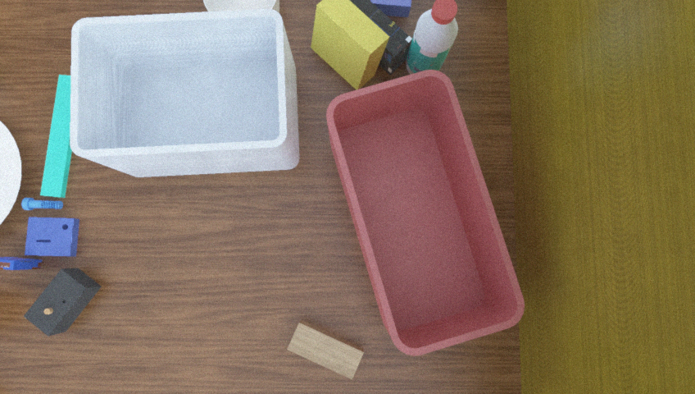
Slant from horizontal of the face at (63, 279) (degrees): 0
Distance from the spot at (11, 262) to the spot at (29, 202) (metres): 0.10
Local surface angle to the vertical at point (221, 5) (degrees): 90
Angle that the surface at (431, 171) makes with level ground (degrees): 0
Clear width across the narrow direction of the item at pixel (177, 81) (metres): 0.16
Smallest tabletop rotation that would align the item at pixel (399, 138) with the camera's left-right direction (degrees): 74
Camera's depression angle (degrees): 83
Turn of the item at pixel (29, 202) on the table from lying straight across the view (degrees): 2
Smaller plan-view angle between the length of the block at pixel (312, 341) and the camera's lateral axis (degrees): 24
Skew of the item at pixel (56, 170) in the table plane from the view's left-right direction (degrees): 85
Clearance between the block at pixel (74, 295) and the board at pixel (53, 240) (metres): 0.02
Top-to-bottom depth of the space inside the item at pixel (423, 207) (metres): 0.14
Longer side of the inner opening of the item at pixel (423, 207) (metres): 0.31
